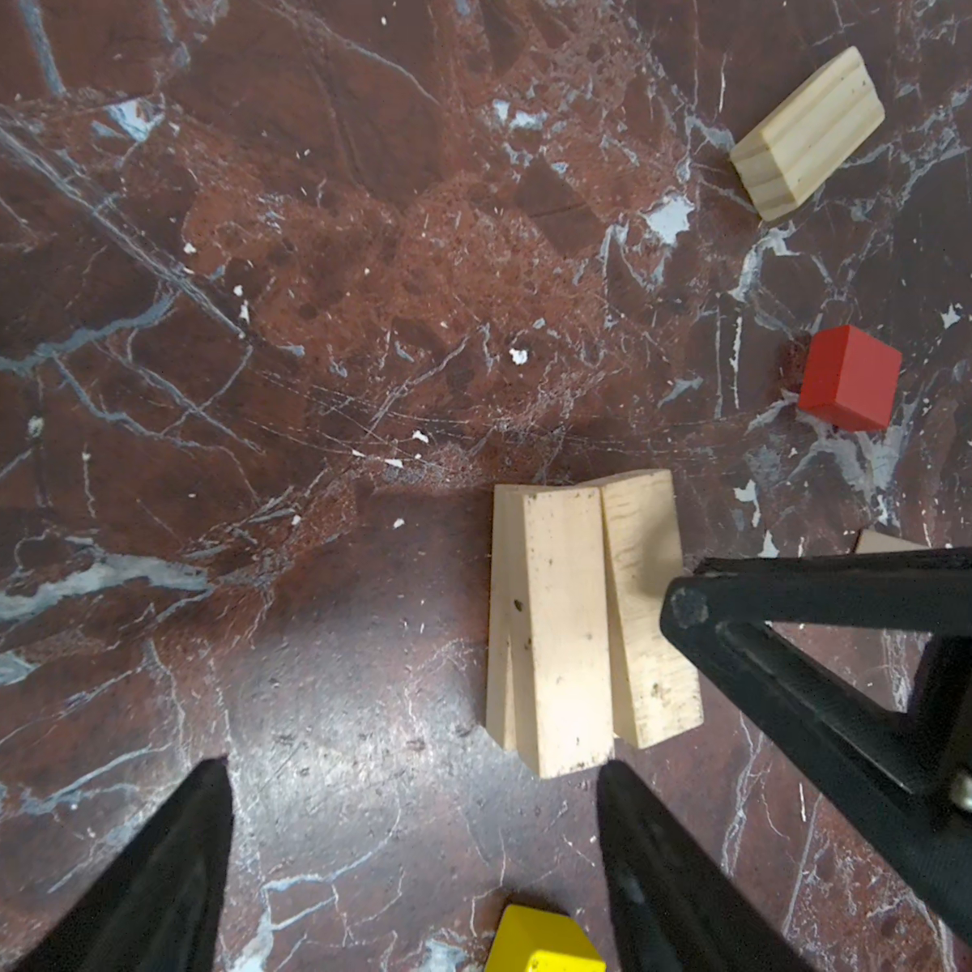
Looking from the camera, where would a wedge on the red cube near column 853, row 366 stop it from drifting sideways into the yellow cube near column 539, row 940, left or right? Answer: left
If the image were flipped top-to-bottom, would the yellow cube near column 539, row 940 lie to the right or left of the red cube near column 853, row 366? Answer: left
